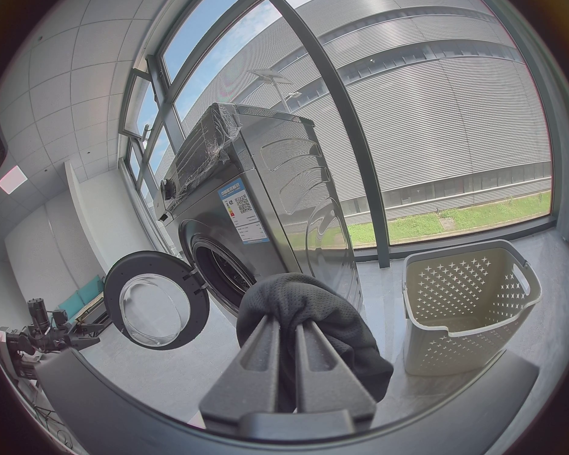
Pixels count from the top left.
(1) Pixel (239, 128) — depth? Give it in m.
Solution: That's 0.215 meters.
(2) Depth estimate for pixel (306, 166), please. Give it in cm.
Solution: 37.6 centimeters or so.
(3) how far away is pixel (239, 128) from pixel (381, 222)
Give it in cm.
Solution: Best guess: 78.7 centimeters.
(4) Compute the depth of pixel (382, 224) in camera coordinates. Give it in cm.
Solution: That's 73.9 centimeters.
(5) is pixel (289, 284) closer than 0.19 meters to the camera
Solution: yes
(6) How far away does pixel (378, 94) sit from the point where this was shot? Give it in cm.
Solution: The camera is 57.1 centimeters from pixel (378, 94).
